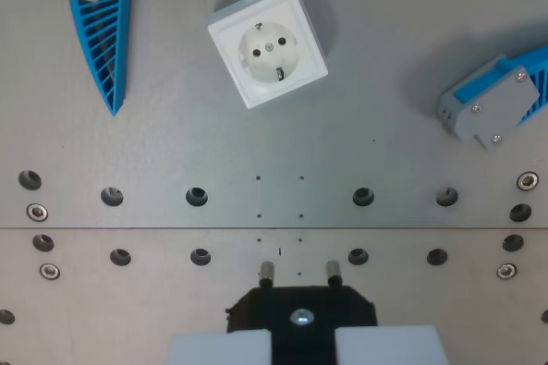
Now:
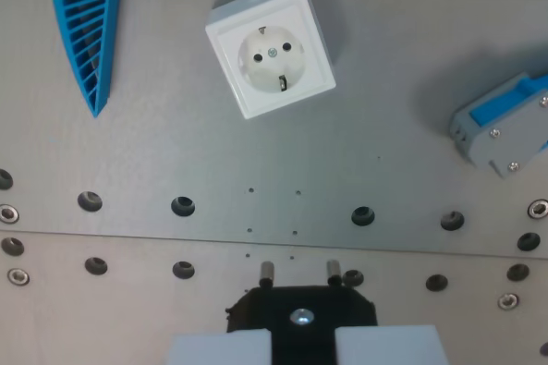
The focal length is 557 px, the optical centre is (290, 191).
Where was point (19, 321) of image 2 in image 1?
[51, 313]
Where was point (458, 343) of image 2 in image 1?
[462, 315]
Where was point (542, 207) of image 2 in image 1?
[531, 179]
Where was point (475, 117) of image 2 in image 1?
[458, 96]
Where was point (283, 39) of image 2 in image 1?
[278, 34]
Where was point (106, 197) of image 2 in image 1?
[126, 191]
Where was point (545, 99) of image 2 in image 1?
[521, 75]
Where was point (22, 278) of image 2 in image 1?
[53, 272]
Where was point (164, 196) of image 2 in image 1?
[179, 188]
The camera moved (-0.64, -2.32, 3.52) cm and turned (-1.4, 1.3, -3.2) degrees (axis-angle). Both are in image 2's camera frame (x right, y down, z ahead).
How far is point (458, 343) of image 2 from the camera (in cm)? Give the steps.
In image 1: (462, 315)
Lens distortion: small
With the camera's turn undone = (462, 315) rotated by (1.4, -1.3, 3.2) degrees = (441, 309)
Shift in y = 309 - 343 = -34 px
Pixels from centre = 309 - 191 = 118 px
Depth = (focal length · move down - pixels from centre · move ahead) / shift = (557 · (-2.32) - 118 · 3.52) / (-34) = (-1292.24 - 415.36) / (-34) = -1707.6 / (-34) = 50.2 cm
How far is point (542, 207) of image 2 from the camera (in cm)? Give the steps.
In image 1: (531, 179)
Lens distortion: small
With the camera's turn undone = (531, 179) rotated by (1.4, -1.3, 3.2) degrees = (517, 179)
Shift in y = 179 - 207 = -28 px
Pixels from centre = 179 - 191 = -12 px
Depth = (focal length · move down - pixels from centre · move ahead) / shift = (557 · (-2.32) - (-12) · 3.52) / (-28) = (-1292.24 - (-42.24)) / (-28) = -1250 / (-28) = 44.6 cm
